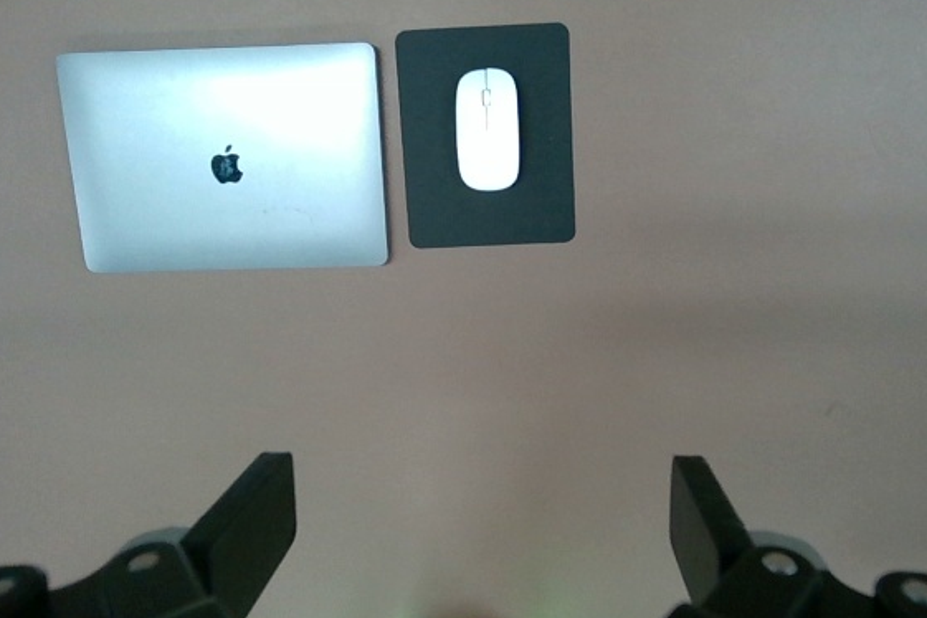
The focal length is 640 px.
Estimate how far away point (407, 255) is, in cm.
63.6
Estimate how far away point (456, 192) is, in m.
0.625
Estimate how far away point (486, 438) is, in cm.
66.9
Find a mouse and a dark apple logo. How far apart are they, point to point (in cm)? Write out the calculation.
Mouse: at (486, 95), depth ≈ 59.1 cm
Dark apple logo: at (225, 164), depth ≈ 61.7 cm
Difference across the image ≈ 26.1 cm
Depth difference = 61.7 - 59.1 = 2.6 cm
Total distance = √(difference across the image² + depth difference²) = √(26.1² + 2.6²) = 26.2 cm
